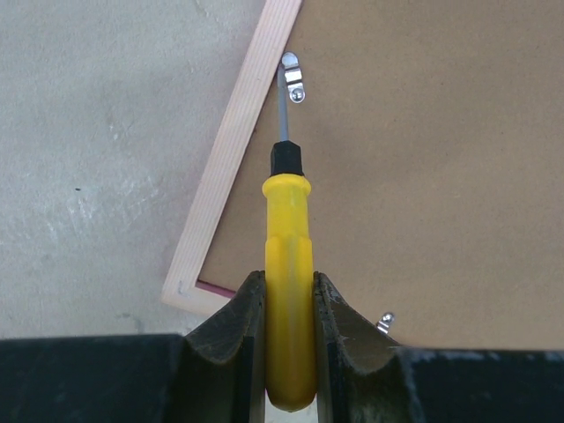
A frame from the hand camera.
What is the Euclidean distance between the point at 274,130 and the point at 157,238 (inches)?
The distance is about 3.4 inches.
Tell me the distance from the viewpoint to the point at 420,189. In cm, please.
The depth is 20.9 centimeters.
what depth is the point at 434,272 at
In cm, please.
Roughly 22.2 centimeters from the viewpoint.
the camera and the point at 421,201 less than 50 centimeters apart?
Yes.
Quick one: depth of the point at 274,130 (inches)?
The depth is 7.9 inches.
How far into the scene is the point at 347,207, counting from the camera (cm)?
Roughly 20.9 centimeters from the viewpoint.
